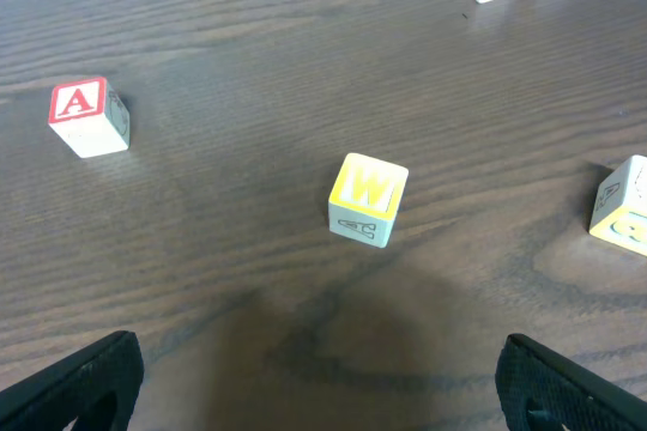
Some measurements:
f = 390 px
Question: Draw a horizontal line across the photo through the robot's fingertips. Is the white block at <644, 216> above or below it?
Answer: above

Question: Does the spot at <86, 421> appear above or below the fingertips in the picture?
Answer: below

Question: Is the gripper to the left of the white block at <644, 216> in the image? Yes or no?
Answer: yes

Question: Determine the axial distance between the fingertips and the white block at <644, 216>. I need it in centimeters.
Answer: 7.9

